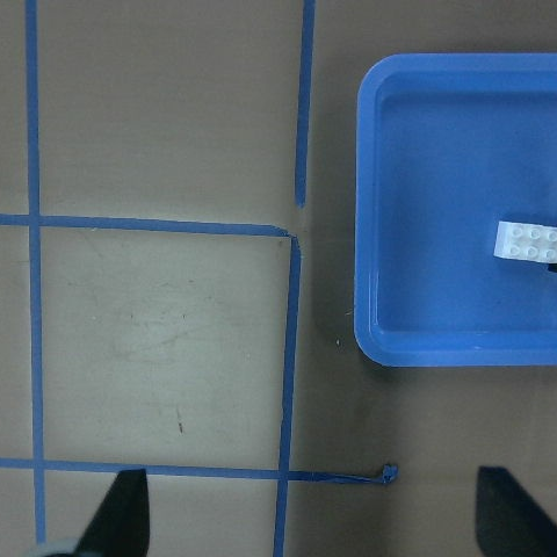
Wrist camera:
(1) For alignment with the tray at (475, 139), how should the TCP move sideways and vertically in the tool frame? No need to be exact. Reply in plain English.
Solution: That's 17cm to the right and 15cm up.
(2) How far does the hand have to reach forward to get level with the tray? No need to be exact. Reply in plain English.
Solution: 34cm ahead.
